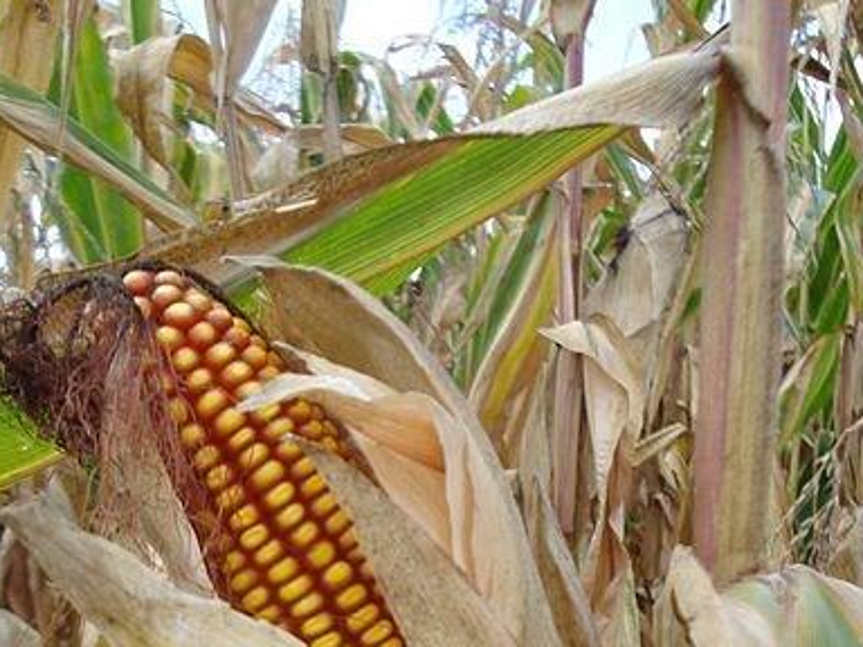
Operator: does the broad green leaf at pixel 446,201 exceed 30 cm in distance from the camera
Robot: yes
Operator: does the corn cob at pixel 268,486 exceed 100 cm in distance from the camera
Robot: no
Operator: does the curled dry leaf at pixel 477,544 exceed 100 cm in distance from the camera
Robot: no
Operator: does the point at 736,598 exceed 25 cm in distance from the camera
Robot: yes
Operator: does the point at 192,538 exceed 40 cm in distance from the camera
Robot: yes
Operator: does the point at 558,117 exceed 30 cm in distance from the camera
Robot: yes
